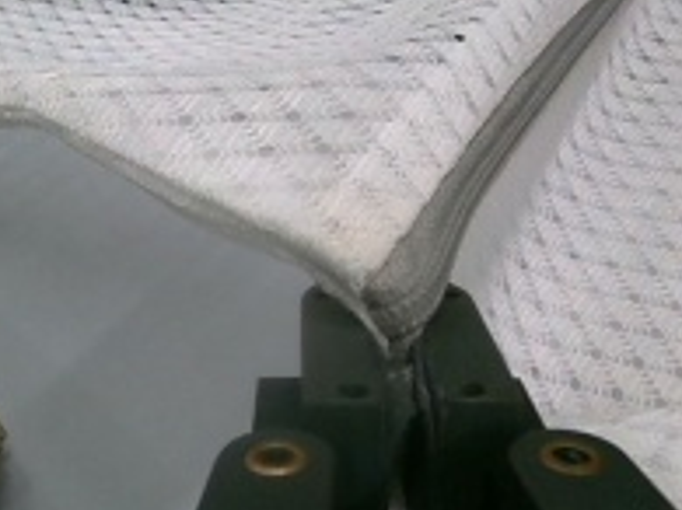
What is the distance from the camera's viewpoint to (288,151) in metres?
0.122

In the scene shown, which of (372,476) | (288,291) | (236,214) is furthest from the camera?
(288,291)

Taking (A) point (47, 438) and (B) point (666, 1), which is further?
(B) point (666, 1)

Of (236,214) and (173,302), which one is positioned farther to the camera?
(173,302)

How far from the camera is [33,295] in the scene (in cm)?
16.4

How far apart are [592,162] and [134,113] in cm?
9.8

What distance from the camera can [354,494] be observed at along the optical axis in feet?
0.256

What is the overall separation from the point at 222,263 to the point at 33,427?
0.057 meters

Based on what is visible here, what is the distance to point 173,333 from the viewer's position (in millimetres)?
166

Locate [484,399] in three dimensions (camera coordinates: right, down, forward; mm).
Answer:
(15, 15, 80)

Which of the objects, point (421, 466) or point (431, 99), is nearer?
point (421, 466)

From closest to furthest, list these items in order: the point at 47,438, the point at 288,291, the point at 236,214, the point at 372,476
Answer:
the point at 372,476 → the point at 236,214 → the point at 47,438 → the point at 288,291

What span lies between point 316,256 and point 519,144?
7.1 cm

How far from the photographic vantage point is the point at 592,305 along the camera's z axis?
0.480 feet

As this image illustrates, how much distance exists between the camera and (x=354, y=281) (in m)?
0.096

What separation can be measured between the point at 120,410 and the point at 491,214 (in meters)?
0.084

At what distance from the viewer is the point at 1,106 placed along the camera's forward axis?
0.456 ft

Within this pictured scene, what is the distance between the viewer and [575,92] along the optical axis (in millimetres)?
174

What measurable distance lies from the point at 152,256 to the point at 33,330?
32 millimetres

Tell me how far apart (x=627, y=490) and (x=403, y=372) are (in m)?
0.033

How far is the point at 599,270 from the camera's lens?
152mm

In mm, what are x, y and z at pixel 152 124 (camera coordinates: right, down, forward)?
(-33, -23, 132)

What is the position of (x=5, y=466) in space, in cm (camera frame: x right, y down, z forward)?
(-6.4, 4.1, 14.0)
